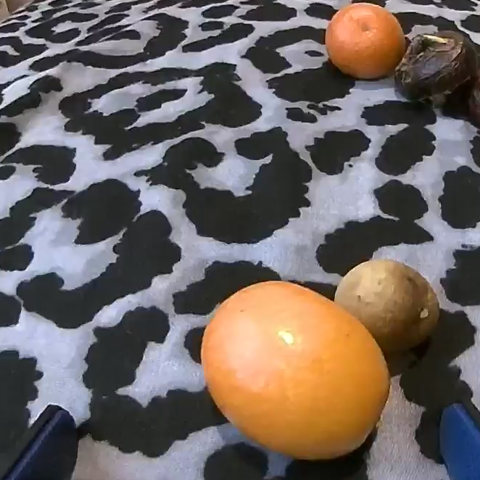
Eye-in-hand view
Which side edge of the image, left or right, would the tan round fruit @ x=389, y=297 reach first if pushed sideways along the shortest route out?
right
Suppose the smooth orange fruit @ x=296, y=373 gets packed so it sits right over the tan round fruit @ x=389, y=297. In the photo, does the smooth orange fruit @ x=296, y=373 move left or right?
right
